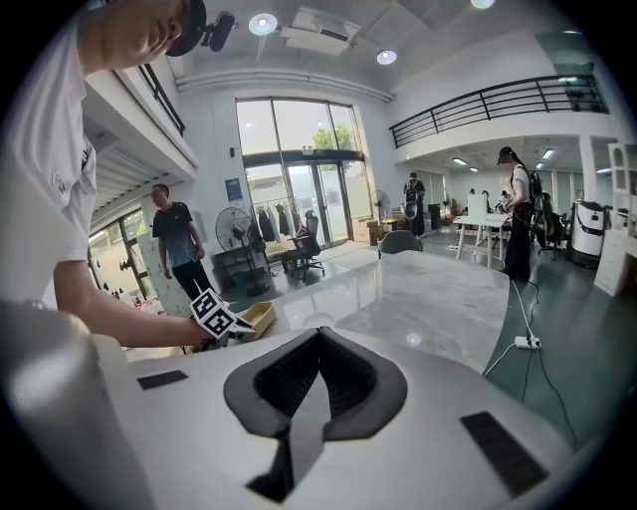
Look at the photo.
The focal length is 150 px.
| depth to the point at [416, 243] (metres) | 1.429 |
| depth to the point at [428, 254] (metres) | 0.796 |
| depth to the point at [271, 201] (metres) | 3.282 |
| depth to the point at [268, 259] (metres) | 3.637 |
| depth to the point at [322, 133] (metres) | 3.591 |
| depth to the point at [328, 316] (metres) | 0.440 |
